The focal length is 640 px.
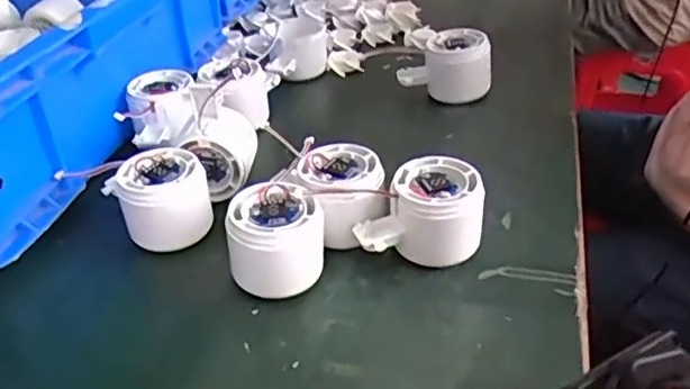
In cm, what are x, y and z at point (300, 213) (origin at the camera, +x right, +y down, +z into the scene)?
(-2.7, 1.1, 38.7)

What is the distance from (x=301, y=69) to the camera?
639 mm

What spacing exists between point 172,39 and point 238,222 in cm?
30.8

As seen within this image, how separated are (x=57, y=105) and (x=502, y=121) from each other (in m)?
0.364

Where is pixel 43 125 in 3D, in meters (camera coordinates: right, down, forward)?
(-0.209, -0.048, 0.445)

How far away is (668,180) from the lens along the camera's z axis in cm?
70.0

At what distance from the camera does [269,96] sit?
582 millimetres

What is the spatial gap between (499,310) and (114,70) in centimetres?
35.4

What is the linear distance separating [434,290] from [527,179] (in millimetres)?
164

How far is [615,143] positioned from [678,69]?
0.774 metres

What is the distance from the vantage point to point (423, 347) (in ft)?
1.190

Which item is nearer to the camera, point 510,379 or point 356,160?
point 510,379

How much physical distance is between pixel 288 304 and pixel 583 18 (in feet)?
3.865

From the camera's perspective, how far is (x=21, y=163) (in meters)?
0.434

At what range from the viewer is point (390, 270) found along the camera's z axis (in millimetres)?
414

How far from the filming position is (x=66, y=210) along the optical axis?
0.468 meters

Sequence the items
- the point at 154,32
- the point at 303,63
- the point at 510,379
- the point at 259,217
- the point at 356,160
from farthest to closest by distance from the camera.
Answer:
1. the point at 303,63
2. the point at 154,32
3. the point at 356,160
4. the point at 259,217
5. the point at 510,379

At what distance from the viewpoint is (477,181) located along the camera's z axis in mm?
401

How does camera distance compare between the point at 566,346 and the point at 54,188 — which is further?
the point at 54,188

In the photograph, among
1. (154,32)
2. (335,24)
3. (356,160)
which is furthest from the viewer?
(335,24)

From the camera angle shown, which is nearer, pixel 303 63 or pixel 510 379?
pixel 510 379

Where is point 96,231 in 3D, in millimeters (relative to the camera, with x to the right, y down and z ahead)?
(-178, 26, 460)

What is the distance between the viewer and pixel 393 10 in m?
0.738
